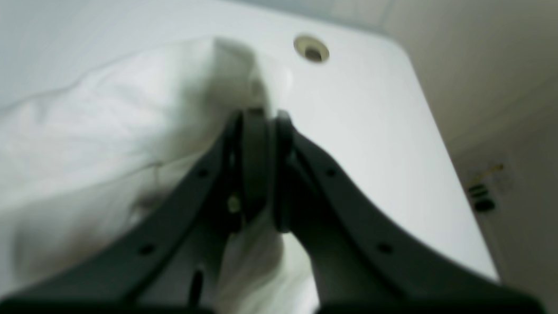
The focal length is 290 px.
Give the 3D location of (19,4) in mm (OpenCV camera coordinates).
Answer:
(-325, -191, 337)

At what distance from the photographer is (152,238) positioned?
61mm

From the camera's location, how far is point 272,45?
1.525 feet

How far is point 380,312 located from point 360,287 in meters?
0.025

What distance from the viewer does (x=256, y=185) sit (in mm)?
97

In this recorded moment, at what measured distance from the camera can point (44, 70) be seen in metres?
0.311

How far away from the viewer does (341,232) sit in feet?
0.220

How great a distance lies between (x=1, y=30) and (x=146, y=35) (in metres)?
0.158

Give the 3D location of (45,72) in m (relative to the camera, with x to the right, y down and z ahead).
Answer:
(-0.264, -0.096, 0.310)

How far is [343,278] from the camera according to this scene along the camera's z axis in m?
0.070

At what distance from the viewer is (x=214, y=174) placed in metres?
0.084

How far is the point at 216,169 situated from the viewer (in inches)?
3.40

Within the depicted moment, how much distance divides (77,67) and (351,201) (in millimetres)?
378

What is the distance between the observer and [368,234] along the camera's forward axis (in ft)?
0.208

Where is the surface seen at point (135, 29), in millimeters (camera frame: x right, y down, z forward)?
(-198, -176, 384)

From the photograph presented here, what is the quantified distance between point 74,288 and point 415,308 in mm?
53
